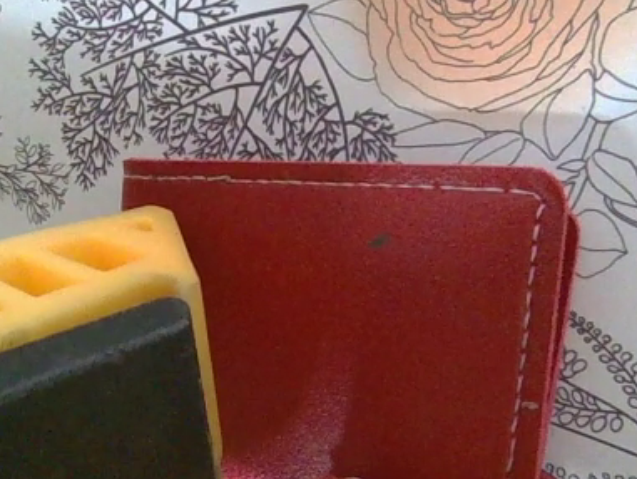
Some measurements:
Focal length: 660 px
In this picture, how far from the camera is the surface at (489, 66) in millimeters?
=> ~100 mm
the depth at the surface at (387, 359) in millimeters?
=> ~90 mm
Estimate the distance between the camera and the surface at (575, 444). In millimeters, please.
=> ~101 mm
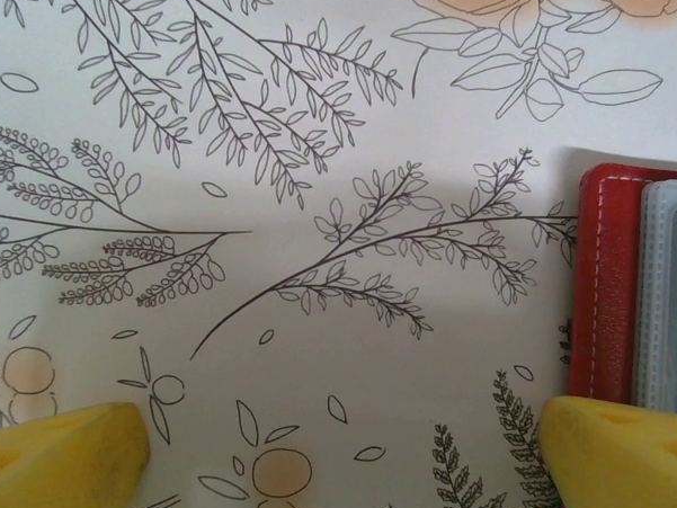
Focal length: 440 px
In this picture, how far from the camera is the surface at (393, 51) in millimeters?
=> ~99 mm
the depth at the surface at (557, 370) in millimeters?
=> ~98 mm
Estimate the distance between the camera and the surface at (675, 294). In millimeters, please.
=> ~90 mm
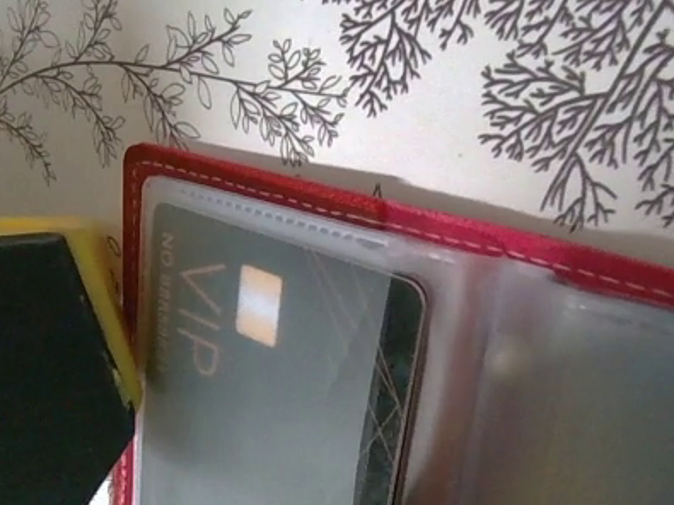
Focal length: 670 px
In this picture, how far from the camera is the surface at (168, 282) in millimeters?
=> ~125 mm
the depth at the surface at (50, 345) in millimeters?
=> ~98 mm
Estimate the distance between the camera and the surface at (471, 92). In millimeters, please.
=> ~85 mm
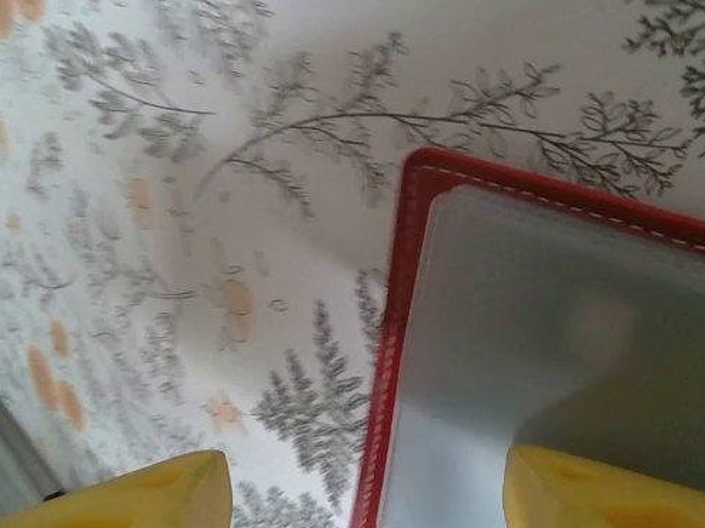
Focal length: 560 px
In this picture, how far from the camera is the surface at (473, 366) in millimeters?
=> ~106 mm
the depth at the surface at (622, 410) in millimeters?
=> ~87 mm
Estimate the distance between the camera and the surface at (695, 157). In millimeters, please.
=> ~78 mm
